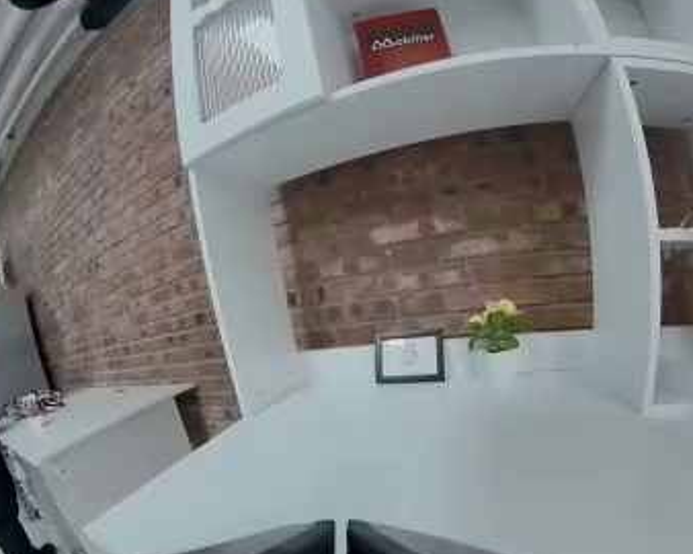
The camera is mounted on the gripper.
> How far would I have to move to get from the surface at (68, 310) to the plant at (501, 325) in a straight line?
2070 mm
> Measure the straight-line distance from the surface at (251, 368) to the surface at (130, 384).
1083 mm
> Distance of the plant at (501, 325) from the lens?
534 mm
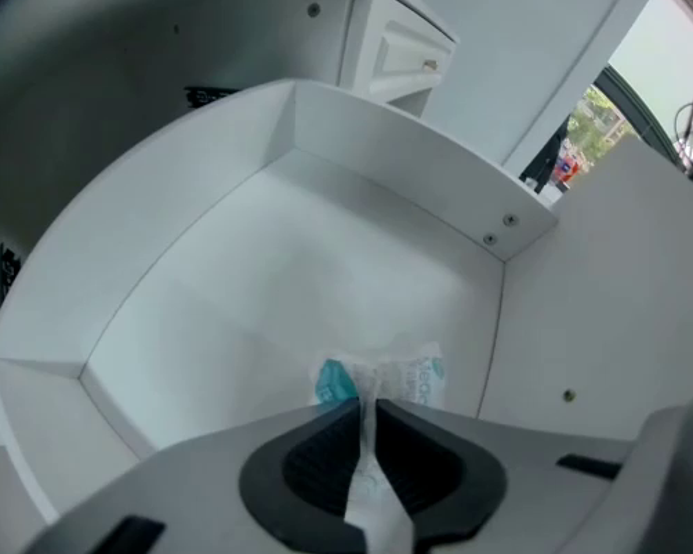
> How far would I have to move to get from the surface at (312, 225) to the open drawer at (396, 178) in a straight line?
95 mm
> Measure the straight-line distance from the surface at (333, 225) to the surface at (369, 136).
92 mm
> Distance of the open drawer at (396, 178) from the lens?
192 mm
